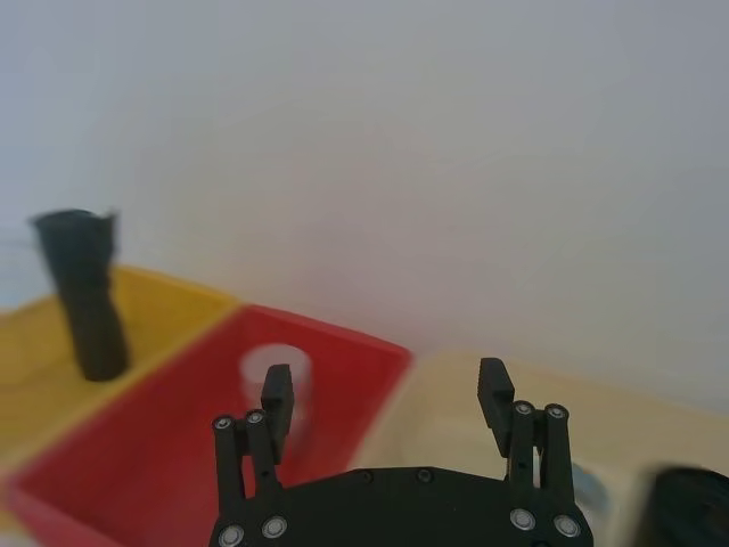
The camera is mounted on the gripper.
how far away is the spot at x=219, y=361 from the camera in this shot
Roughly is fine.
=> 0.41 m
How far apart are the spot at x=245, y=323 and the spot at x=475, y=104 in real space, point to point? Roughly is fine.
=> 0.29 m
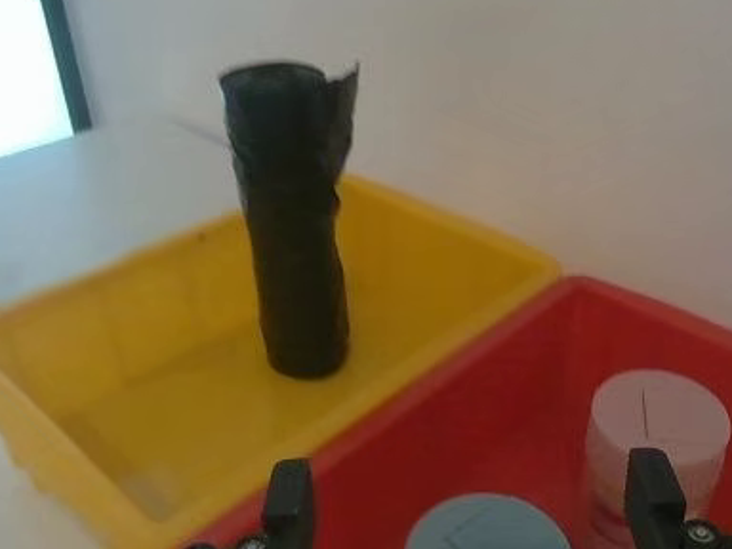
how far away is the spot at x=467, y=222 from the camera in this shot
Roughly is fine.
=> 0.42 m
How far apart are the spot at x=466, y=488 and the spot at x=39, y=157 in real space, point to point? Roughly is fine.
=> 0.52 m
